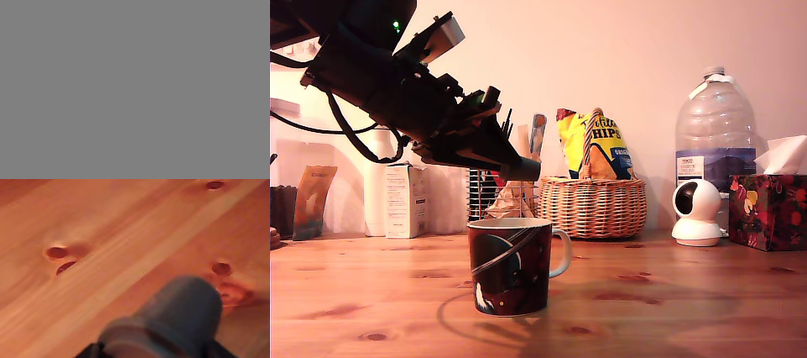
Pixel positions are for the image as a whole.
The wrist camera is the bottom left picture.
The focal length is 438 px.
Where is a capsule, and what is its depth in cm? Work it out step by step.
Pixel: (162, 348)
Opposite edges: (100, 335), (204, 355)
Size in pixels = √((204 − 100)² + (355 − 335)²) = 106 px
Real size ≈ 3.0 cm
Distance from the camera = focal length × real size ÷ size in pixels = 438 × 3.0 ÷ 106 = 12.4 cm
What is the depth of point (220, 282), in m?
0.326
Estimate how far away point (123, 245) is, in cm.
34.7
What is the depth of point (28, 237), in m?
0.349
